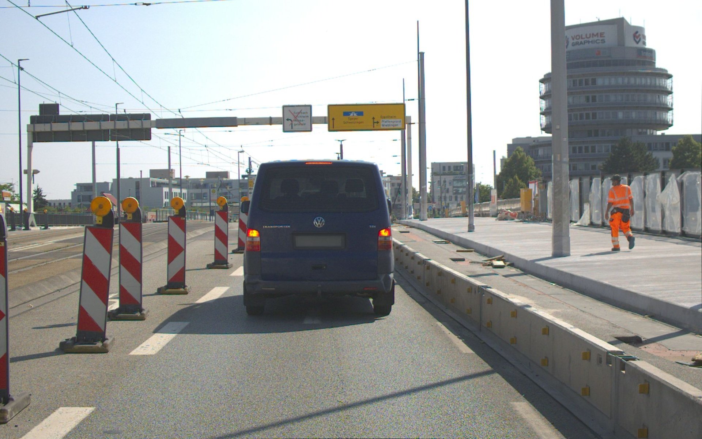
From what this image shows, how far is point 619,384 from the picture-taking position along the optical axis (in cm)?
778

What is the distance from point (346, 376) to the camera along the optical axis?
10532 millimetres

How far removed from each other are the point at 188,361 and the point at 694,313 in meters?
6.74

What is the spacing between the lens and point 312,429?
26.5 feet

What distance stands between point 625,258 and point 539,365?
615 inches

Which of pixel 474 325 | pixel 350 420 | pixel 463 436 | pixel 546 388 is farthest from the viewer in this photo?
pixel 474 325

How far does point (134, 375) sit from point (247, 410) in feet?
6.96

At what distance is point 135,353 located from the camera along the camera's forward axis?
12.2 m

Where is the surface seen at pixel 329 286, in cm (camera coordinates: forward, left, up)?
(1477, 22, -84)

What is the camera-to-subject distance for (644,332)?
14917 millimetres

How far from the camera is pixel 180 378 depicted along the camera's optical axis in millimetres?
10393

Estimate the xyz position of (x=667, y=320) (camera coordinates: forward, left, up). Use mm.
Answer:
(16254, -4132, -1357)

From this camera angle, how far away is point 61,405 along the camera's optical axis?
9.13 metres

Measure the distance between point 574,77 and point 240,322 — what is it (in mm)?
14016

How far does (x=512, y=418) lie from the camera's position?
8.60 m

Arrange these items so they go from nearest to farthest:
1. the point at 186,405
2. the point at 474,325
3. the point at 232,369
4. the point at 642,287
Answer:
1. the point at 186,405
2. the point at 232,369
3. the point at 474,325
4. the point at 642,287

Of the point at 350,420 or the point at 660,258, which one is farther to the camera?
the point at 660,258

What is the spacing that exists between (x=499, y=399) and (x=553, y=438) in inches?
59.9

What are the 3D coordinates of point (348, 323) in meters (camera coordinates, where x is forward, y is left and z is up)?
(14.97, 0.00, -1.29)

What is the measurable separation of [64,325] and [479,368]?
5880mm

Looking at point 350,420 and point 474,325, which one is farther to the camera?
point 474,325

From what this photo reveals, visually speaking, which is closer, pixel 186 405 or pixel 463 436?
pixel 463 436

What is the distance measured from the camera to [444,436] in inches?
311
